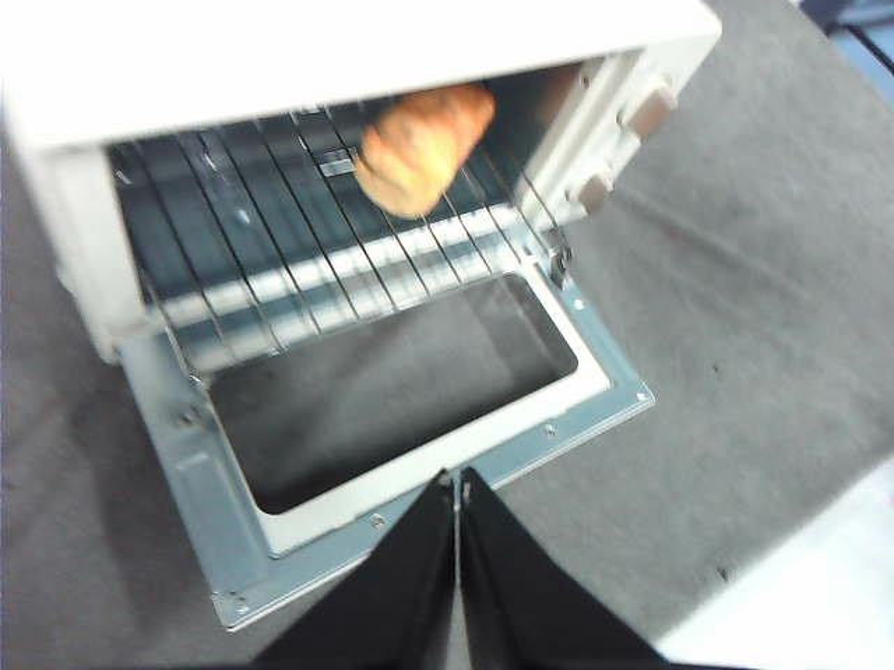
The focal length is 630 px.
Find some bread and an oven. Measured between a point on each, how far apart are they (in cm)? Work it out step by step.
Bread: at (416, 145), depth ≈ 34.5 cm
Oven: at (324, 349), depth ≈ 41.7 cm
Offset in the image plane ≈ 13.0 cm
Depth offset = 41.7 - 34.5 = 7.2 cm
Distance = sqrt(offset in the image plane^2 + depth offset^2) = sqrt(13.0^2 + 7.2^2) = 14.9 cm
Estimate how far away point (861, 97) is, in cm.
76.8
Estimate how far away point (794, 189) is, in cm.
64.5
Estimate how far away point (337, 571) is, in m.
0.318
